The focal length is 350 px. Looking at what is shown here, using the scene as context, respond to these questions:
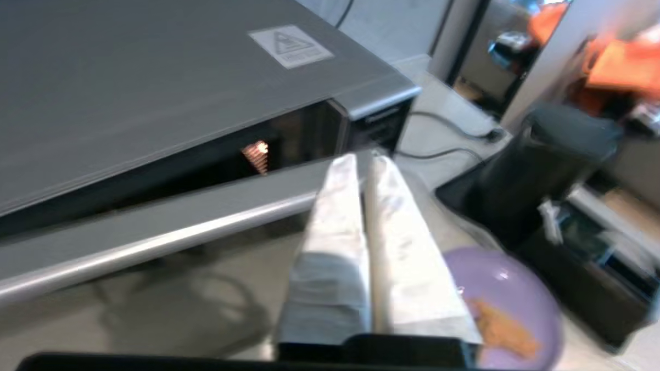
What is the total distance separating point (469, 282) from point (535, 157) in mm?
206

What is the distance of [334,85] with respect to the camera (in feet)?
1.048

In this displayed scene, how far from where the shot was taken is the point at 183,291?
1.431 ft

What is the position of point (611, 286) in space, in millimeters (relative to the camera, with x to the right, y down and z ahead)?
(381, 137, 475)

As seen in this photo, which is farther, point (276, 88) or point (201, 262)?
point (201, 262)

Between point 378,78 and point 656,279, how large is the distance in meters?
0.515

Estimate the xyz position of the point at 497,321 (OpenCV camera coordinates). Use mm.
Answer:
(227, 186, 477)

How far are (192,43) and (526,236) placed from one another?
569mm

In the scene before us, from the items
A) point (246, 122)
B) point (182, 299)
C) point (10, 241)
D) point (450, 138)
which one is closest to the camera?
point (10, 241)

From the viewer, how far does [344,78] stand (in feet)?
1.081

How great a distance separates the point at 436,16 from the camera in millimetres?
906

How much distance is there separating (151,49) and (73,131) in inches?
5.24

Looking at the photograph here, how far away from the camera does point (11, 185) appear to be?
0.213 meters

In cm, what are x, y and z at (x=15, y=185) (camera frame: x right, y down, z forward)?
(-19.7, 0.0, 21.4)

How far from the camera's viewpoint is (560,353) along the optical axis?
0.468 meters

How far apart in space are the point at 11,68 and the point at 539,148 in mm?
611

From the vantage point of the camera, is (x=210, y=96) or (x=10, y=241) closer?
(x=10, y=241)

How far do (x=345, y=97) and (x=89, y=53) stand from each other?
250 mm

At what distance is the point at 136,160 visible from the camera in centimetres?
23.7

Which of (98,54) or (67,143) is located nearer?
(67,143)

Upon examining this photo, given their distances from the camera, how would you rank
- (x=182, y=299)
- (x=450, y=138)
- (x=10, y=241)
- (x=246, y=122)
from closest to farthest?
(x=10, y=241), (x=246, y=122), (x=182, y=299), (x=450, y=138)

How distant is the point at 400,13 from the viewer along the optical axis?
0.823m

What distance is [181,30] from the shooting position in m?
0.378
